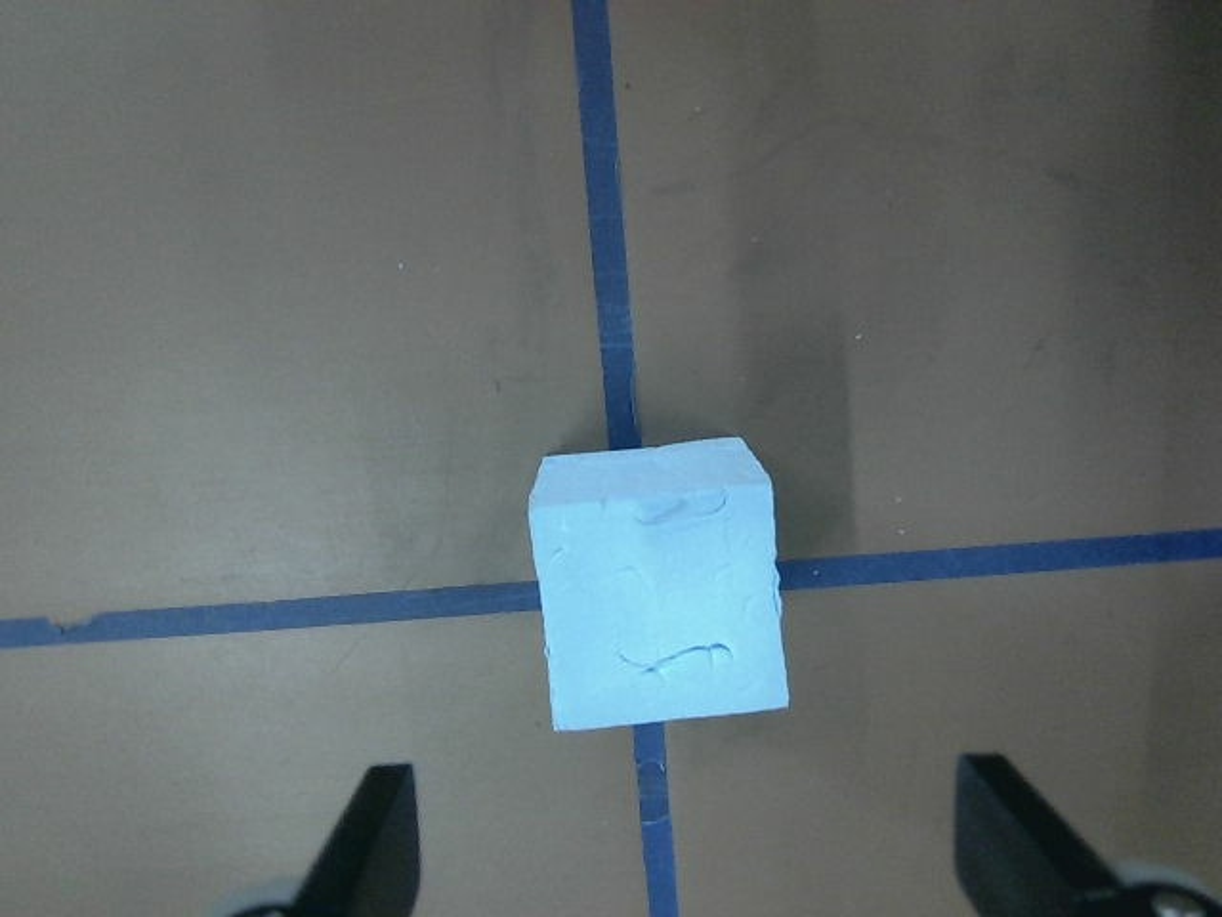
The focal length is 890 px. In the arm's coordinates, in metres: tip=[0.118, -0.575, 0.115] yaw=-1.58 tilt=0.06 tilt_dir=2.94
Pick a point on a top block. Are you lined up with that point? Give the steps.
Top block: at (652, 539)
Going straight down, the gripper lands at: (666, 651)
Gap right in the picture ≈ -0.003 m
Gap up in the picture ≈ 0.029 m
Picture right, in the arm's axes = (cos(yaw), sin(yaw)) = (cos(-1.58), sin(-1.58)) = (-0.009, -1.000)
Picture up, in the arm's axes = (-sin(yaw), cos(yaw)) = (1.000, -0.009)
Move = gap right × picture right + gap up × picture up = -0.003 × (-0.009, -1.000) + 0.029 × (1.000, -0.009) = (0.029, 0.003) m
New position = tip + move = (0.118, -0.575) + (0.029, 0.003) = (0.147, -0.572) m
Distance to move = √(0.029² + 0.003²) = 0.029 m
Lined up (within 0.02 m)? 0.029 ≥ 0.02, so no
